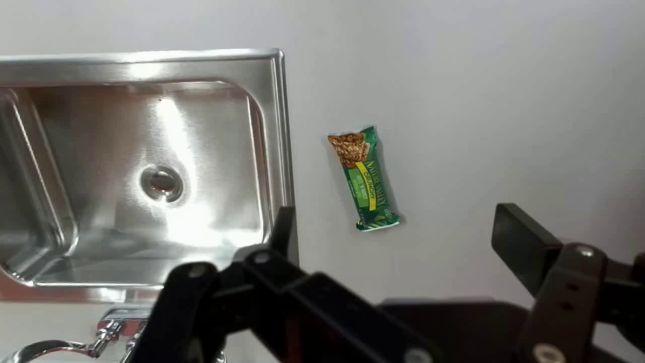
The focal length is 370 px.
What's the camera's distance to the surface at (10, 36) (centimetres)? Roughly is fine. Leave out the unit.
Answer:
43
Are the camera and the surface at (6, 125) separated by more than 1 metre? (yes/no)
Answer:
no
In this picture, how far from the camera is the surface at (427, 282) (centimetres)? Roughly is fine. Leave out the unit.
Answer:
53
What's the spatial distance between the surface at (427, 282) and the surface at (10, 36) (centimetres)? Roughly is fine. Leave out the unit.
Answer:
61
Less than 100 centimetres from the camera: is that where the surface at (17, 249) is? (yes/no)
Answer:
yes
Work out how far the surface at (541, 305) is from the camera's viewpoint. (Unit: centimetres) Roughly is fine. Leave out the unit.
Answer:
9
